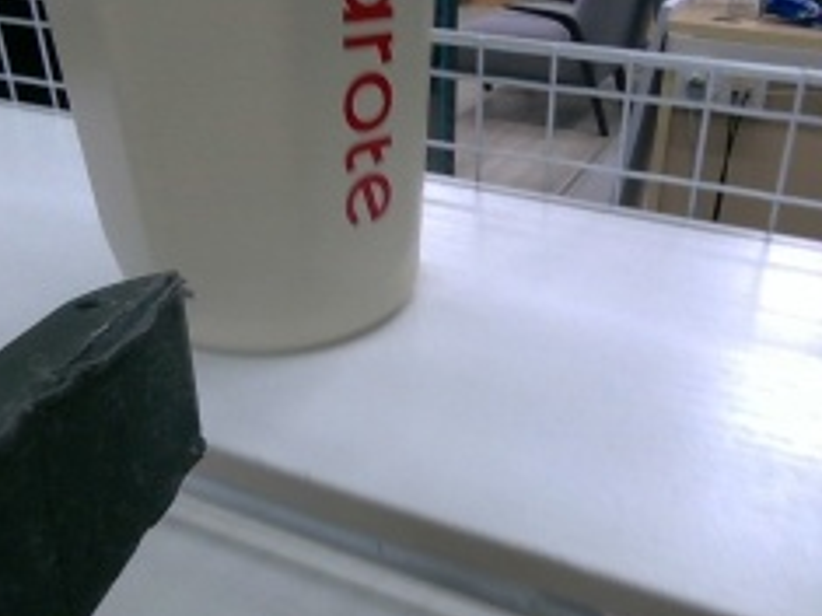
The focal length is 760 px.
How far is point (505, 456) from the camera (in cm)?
13.8
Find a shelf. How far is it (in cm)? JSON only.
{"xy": [638, 407], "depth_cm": 15.3}
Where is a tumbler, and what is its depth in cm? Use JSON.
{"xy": [239, 75], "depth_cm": 13.5}
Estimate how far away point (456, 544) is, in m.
0.123
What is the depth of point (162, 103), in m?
0.138
